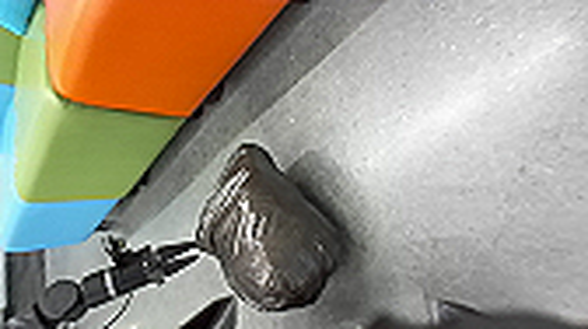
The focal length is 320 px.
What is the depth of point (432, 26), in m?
0.589
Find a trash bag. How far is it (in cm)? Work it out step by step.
Position in the image: (271, 239)
Endpoints: (218, 186), (316, 295)
Size in the image = √((316 - 218)² + (295 - 186)²) = 147 px
Physical size ≈ 28.1 cm
Depth = focal length × physical size / size in the image = 320 × 28.1 / 147 = 61.2 cm
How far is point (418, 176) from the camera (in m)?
0.594
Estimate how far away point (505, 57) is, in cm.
51.0
